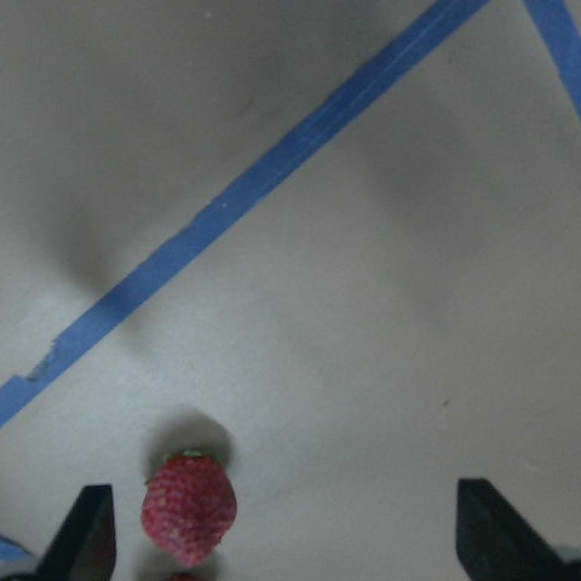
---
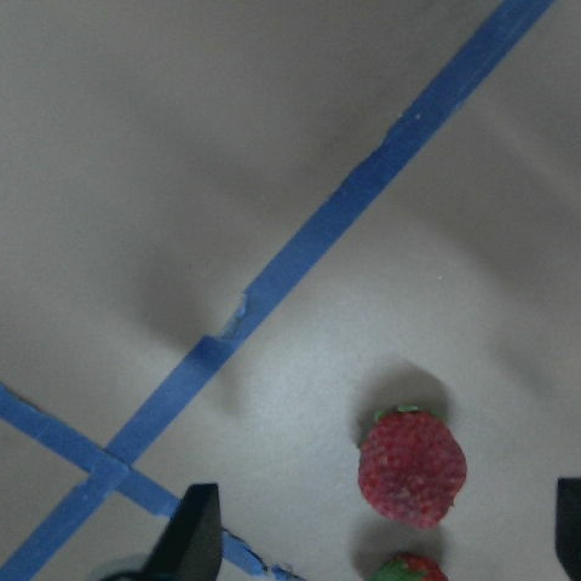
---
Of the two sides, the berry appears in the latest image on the right.
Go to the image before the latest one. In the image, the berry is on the left.
